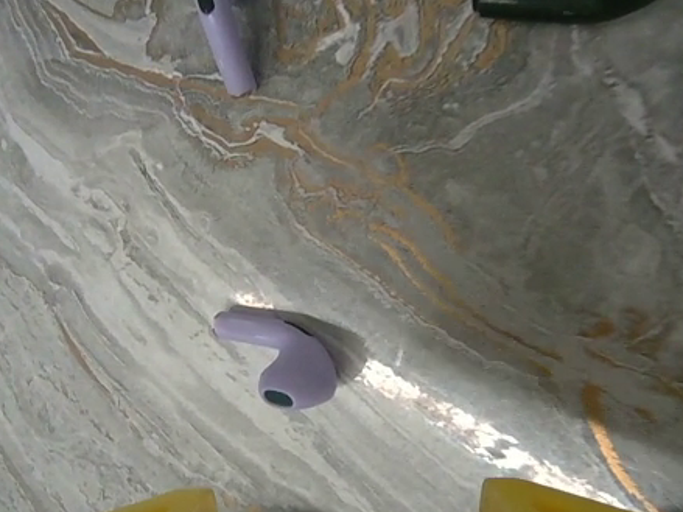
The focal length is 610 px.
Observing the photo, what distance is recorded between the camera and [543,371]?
0.111 meters

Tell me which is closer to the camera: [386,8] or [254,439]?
[386,8]

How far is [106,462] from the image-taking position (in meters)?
0.168

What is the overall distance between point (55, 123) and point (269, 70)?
0.064 metres

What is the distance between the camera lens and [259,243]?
133 mm

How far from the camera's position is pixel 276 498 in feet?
0.471

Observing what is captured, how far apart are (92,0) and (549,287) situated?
11.8 cm

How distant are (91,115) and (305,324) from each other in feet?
0.240

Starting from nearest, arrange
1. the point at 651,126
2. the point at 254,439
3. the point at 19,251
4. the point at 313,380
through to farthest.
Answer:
the point at 651,126
the point at 313,380
the point at 254,439
the point at 19,251

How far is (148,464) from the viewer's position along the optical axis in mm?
161

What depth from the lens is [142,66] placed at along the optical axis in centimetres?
13.8

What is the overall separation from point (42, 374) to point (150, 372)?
1.65 inches

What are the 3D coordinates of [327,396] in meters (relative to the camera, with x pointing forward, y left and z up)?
(0.123, 0.003, -0.029)

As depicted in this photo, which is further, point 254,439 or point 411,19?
point 254,439

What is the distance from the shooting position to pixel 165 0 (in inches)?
5.19

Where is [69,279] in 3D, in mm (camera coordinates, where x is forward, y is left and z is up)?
(161, 72, -6)

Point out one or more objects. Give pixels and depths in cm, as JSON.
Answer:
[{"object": "lavender bud", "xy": [282, 358], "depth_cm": 12.4}]

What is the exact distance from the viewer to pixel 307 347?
0.125m
